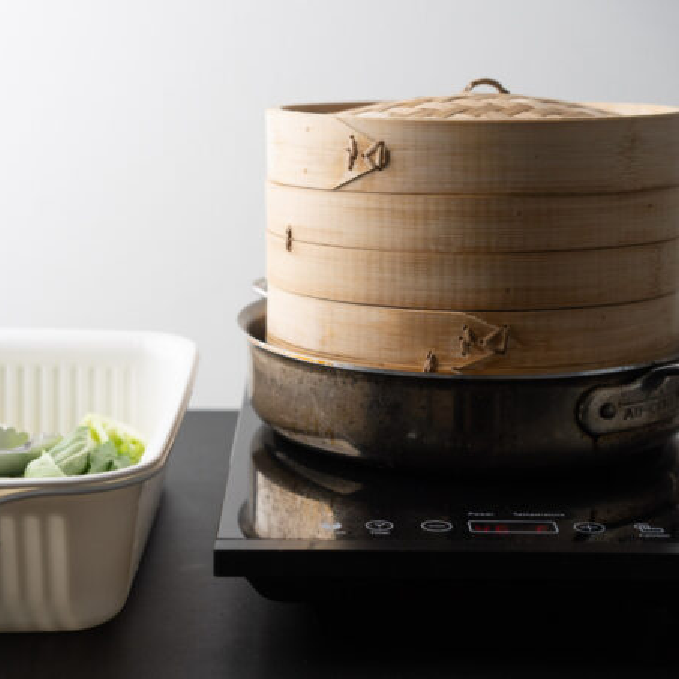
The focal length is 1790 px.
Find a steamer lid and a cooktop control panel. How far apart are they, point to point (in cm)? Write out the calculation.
Steamer lid: pixel (478, 105), depth ≈ 108.7 cm
Cooktop control panel: pixel (507, 526), depth ≈ 101.2 cm
Difference in the image plane ≈ 24.8 cm
Depth difference = 108.7 - 101.2 = 7.5 cm
Total distance = sqrt(difference in the image plane^2 + depth difference^2) = sqrt(24.8^2 + 7.5^2) = 25.9 cm
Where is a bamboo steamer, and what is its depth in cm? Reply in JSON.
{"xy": [477, 231], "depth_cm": 103.0}
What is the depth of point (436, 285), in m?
1.039
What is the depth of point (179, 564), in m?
1.127
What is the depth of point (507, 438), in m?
1.045
